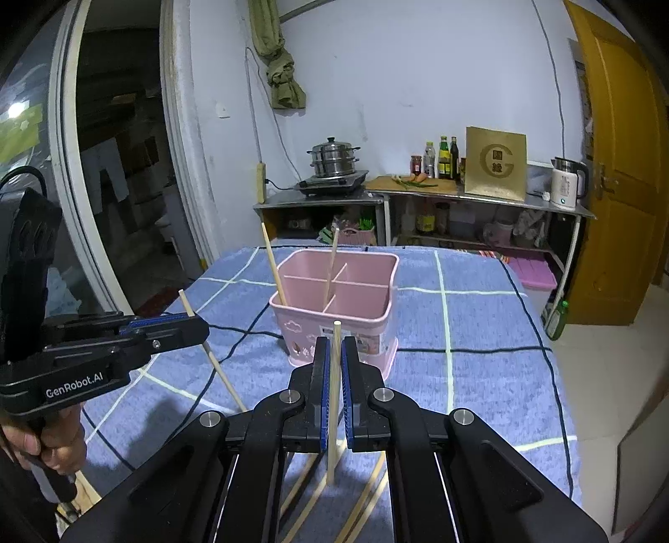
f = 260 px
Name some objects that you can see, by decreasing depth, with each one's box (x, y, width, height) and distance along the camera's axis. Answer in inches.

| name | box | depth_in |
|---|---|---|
| pink plastic basket | [339, 228, 38, 18] | 52.3 |
| green glass bottle | [438, 136, 14, 43] | 50.8 |
| wooden cutting board | [365, 176, 92, 19] | 48.6 |
| pink plastic storage box | [509, 256, 48, 59] | 41.9 |
| gold paper bag | [465, 127, 62, 74] | 33.6 |
| pink plastic storage box | [270, 249, 129, 130] | 11.9 |

